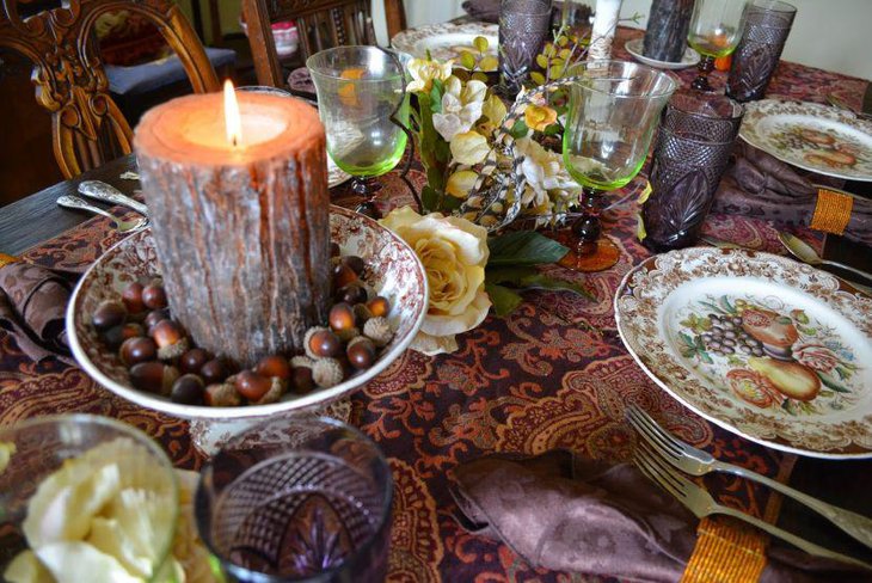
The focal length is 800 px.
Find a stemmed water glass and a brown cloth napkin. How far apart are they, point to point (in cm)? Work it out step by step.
Stemmed water glass: at (608, 145), depth ≈ 64.2 cm
Brown cloth napkin: at (781, 192), depth ≈ 71.3 cm
Difference in the image plane ≈ 17.3 cm
Depth difference = 71.3 − 64.2 = 7.1 cm
Distance = √(difference in the image plane² + depth difference²) = √(17.3² + 7.1²) = 18.7 cm
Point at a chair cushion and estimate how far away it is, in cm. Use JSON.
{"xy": [159, 72], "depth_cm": 166.3}
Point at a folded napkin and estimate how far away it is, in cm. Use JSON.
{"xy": [597, 519], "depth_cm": 41.6}
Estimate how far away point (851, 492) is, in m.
0.469
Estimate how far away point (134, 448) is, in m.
0.359
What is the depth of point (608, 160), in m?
0.647
